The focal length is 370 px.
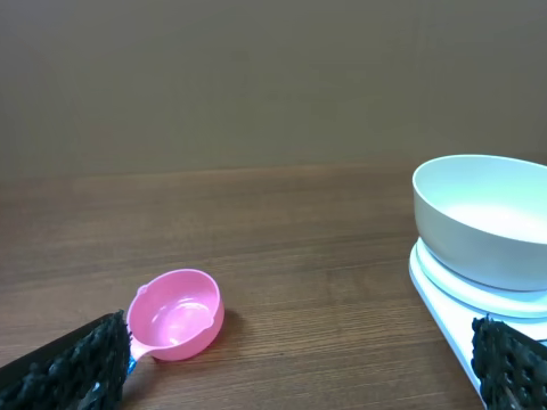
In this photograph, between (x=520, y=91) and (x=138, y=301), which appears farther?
(x=520, y=91)

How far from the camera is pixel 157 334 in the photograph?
309mm

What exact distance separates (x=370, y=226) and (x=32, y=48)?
0.503 meters

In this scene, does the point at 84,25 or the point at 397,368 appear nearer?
the point at 397,368

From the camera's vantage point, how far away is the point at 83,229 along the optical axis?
47.3cm

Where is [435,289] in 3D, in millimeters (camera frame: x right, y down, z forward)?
(144, 76, 316)

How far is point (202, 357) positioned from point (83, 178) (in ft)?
1.382

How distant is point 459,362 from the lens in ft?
0.908

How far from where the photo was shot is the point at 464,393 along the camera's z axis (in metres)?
0.254

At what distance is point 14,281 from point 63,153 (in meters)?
0.263

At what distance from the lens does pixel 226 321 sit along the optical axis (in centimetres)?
32.9

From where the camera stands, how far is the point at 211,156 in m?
0.611

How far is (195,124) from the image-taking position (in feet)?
1.918

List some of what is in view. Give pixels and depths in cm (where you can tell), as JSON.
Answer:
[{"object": "blue handle", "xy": [132, 363]}, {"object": "empty white bowl", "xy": [516, 222], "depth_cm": 36.1}]

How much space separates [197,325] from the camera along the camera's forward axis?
318 mm

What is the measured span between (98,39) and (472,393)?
58.6 cm

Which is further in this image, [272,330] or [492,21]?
[492,21]

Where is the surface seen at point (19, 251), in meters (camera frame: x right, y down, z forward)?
(-0.281, 0.052, 0.437)
